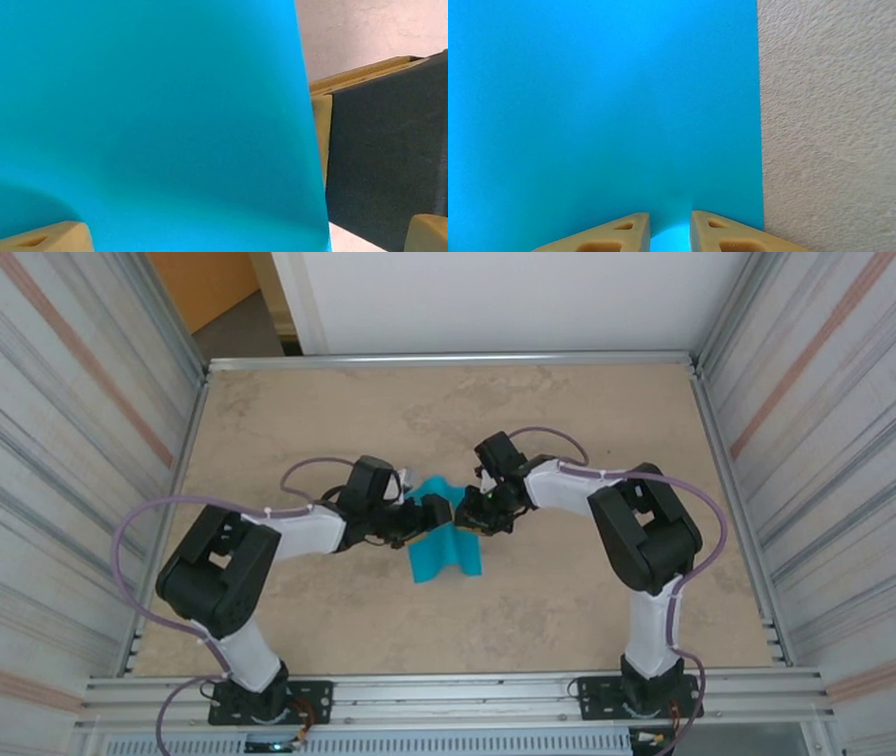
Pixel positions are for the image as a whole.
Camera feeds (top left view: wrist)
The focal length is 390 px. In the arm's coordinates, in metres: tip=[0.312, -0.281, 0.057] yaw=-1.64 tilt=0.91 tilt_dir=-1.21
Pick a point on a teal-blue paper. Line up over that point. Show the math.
Teal-blue paper: pixel (108, 77)
Where the gripper would land: (203, 217)
Offset right in the image: about -0.021 m
Offset up in the image: about 0.038 m
Image right, in the arm's axes = (cos(yaw), sin(yaw)) = (cos(-1.64), sin(-1.64)) = (-0.069, -0.998)
Image up, in the arm's axes = (-sin(yaw), cos(yaw)) = (0.998, -0.069)
Move = offset right * image right + offset up * image up = -0.021 * (-0.069, -0.998) + 0.038 * (0.998, -0.069) = (0.039, 0.018) m
New position = tip + move = (0.312, -0.281) + (0.039, 0.018) = (0.351, -0.263) m
Length of the move = sqrt(0.039^2 + 0.018^2) = 0.043 m
Lined up to begin with (within 0.02 m)? 0.043 >= 0.02, so no
